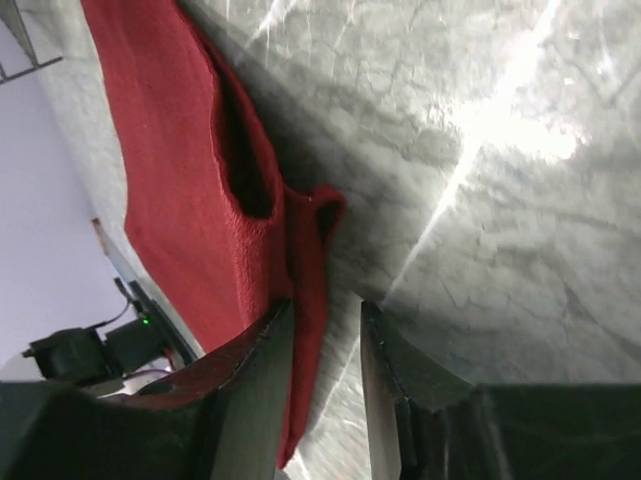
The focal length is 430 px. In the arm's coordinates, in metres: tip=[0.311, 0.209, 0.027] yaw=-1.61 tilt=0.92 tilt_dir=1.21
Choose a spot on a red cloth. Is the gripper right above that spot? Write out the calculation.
Red cloth: at (190, 103)
Where the gripper would land: (355, 295)
Gap right in the picture ≈ -0.108 m
Gap up in the picture ≈ 0.048 m
Picture right, in the arm's axes = (cos(yaw), sin(yaw)) = (cos(-1.61), sin(-1.61)) = (-0.039, -0.999)
Picture up, in the arm's axes = (-sin(yaw), cos(yaw)) = (0.999, -0.039)
Move = gap right · picture right + gap up · picture up = -0.108 · (-0.039, -0.999) + 0.048 · (0.999, -0.039) = (0.052, 0.106) m
Goal = tip + move = (0.311, 0.209) + (0.052, 0.106) = (0.363, 0.315) m
Length of the move = √(0.052² + 0.106²) = 0.118 m
Lined up (within 0.02 m)? 0.118 ≥ 0.02, so no
